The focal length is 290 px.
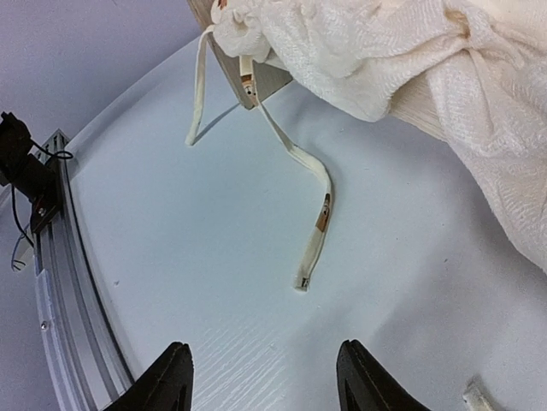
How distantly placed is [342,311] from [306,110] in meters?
0.21

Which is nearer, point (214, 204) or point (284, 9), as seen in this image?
point (284, 9)

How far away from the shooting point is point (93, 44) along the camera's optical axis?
0.48 metres

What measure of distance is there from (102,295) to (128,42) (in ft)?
1.79

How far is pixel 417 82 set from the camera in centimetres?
11.7

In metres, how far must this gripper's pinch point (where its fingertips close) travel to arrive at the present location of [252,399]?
0.10

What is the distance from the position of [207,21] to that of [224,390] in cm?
31.5

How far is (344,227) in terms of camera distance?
0.690 ft

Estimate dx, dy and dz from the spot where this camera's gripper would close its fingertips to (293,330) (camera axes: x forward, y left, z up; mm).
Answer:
(87, -18, -29)

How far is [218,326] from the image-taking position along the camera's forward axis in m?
0.20

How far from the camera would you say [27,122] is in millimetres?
472

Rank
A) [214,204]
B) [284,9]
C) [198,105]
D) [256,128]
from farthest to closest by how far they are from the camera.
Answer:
[198,105] → [256,128] → [214,204] → [284,9]

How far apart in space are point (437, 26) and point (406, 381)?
0.590ft

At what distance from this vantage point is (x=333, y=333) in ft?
0.56

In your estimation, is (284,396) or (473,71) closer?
(473,71)

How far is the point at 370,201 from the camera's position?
0.21 meters

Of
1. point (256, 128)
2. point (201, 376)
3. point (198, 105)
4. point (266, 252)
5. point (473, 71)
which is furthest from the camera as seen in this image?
point (198, 105)

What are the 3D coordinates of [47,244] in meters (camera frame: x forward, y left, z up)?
(0.328, 0.307, -0.053)

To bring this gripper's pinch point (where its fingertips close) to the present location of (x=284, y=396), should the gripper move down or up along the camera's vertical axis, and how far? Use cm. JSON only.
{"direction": "down", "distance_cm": 6.7}

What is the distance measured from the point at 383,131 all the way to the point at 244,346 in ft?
0.70

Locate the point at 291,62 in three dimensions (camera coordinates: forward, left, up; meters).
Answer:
(0.161, -0.014, 0.085)

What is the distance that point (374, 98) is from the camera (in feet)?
0.45

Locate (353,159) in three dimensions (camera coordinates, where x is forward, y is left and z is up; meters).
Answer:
(0.242, -0.073, 0.040)

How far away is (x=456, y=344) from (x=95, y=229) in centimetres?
37.7

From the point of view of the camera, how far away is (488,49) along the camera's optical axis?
0.08 meters

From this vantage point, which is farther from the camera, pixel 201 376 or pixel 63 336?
pixel 63 336

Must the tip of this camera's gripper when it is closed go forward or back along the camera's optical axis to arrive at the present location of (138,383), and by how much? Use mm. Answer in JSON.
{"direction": "back", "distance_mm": 28}
